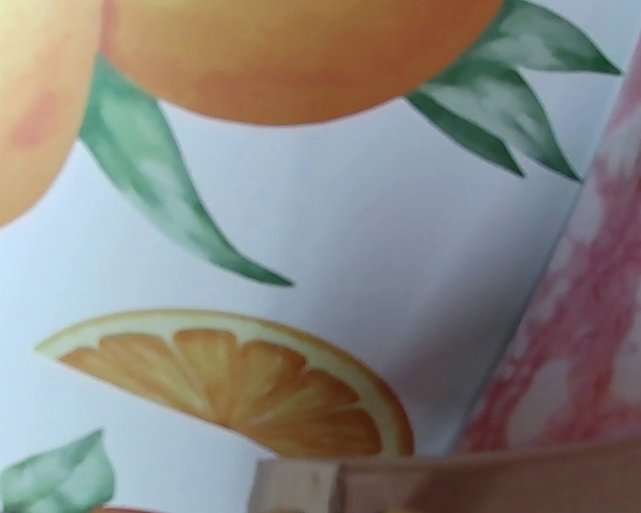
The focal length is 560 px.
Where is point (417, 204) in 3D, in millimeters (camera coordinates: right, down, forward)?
(62, -34, 349)

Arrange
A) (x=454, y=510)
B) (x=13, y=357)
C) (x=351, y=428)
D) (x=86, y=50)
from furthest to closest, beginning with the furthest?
(x=351, y=428) → (x=13, y=357) → (x=86, y=50) → (x=454, y=510)

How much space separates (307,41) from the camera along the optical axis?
28.8 centimetres

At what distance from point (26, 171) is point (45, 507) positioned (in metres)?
0.43

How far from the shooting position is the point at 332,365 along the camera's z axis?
0.42 meters

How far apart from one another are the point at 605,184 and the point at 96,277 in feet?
1.11

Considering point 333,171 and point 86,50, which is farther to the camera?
point 333,171

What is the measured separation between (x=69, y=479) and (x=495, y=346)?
443mm

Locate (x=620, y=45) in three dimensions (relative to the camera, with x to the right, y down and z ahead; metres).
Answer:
(0.188, -0.135, 0.290)

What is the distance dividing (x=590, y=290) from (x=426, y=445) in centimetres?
25.3

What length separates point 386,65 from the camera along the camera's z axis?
11.71 inches

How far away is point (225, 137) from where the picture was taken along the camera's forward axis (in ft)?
1.03

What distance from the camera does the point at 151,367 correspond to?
414 mm

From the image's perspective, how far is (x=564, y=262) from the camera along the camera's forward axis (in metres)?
0.33

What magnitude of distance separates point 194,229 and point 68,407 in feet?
0.73

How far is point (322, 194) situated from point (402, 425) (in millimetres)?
238

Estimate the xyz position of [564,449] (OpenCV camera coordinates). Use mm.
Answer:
(85, 68, 171)

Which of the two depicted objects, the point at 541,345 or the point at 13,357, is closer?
the point at 541,345

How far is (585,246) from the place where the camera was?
0.31 meters

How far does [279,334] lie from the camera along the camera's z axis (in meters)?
0.40

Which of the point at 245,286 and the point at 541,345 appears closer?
the point at 541,345

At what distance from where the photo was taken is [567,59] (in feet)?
0.98

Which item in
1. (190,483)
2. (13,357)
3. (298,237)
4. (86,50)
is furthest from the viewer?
(190,483)
